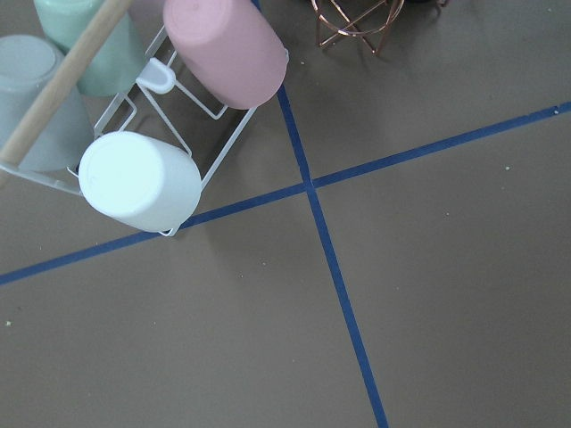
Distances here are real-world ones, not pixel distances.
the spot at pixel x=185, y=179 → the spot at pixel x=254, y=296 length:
162 mm
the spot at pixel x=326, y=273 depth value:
421 mm
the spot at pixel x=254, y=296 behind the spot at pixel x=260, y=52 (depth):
101 mm
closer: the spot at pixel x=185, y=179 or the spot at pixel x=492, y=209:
the spot at pixel x=185, y=179
